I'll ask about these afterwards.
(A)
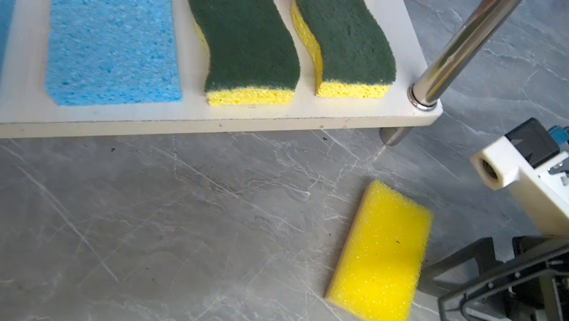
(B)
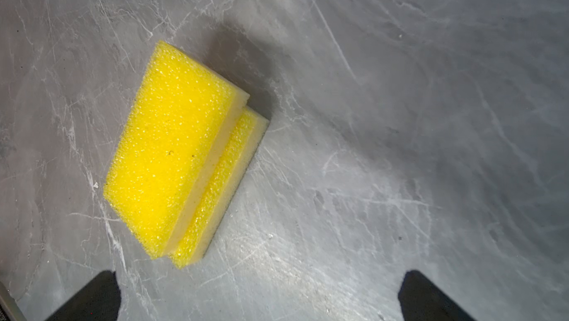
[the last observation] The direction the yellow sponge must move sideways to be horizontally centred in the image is right.
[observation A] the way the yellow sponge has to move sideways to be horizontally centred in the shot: left.
